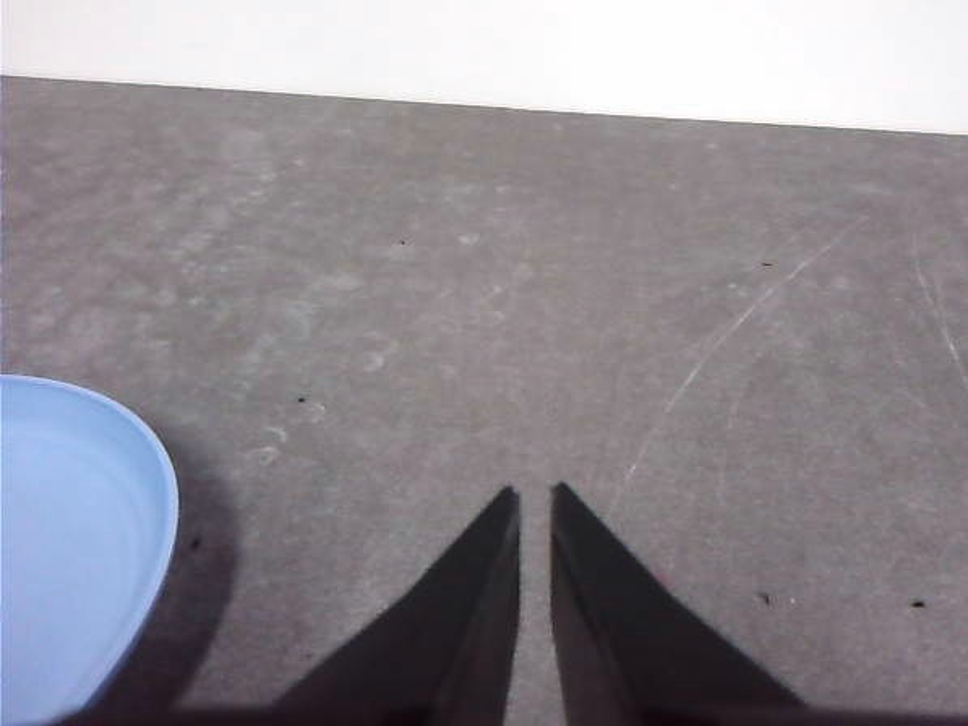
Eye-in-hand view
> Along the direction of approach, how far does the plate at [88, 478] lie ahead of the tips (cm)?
13.0
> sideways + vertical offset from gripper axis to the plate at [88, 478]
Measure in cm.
16.5 left; 7.6 down
